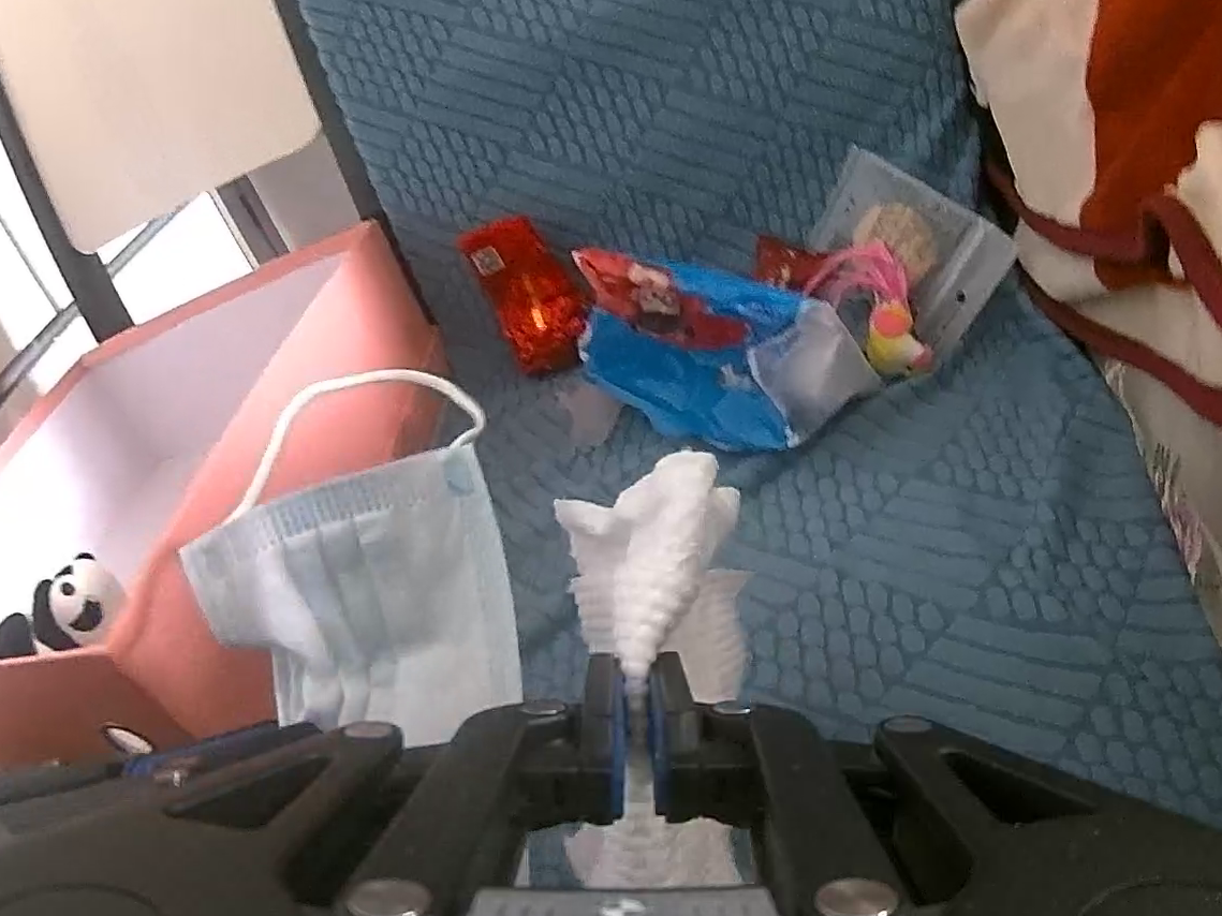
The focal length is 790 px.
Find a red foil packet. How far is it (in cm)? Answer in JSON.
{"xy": [538, 304], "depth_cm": 46.7}
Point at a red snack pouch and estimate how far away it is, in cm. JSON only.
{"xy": [782, 265], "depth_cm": 42.4}
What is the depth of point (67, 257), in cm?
53.3
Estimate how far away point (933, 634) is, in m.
0.267
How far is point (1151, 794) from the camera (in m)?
0.192
